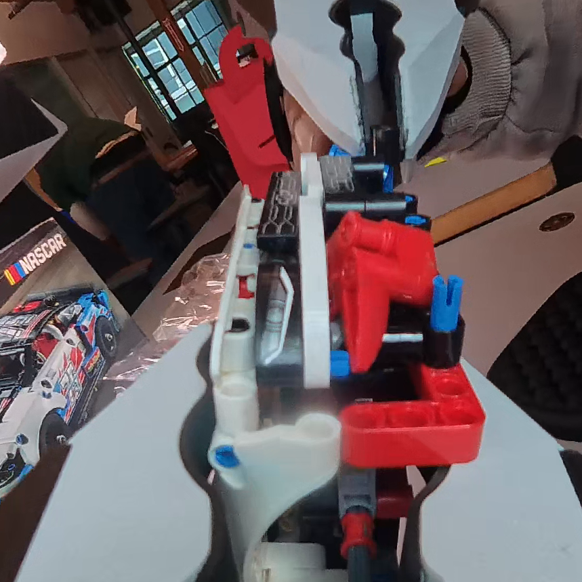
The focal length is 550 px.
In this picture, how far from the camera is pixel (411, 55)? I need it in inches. Roughly 7.0 inches.
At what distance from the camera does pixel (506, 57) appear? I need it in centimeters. Around 33.7 centimeters.
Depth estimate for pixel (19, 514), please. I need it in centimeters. Close to 7.7 centimeters.
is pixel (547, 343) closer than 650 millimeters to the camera yes
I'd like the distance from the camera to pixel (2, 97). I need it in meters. Around 0.549 meters.
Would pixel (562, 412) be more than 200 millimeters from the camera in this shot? yes
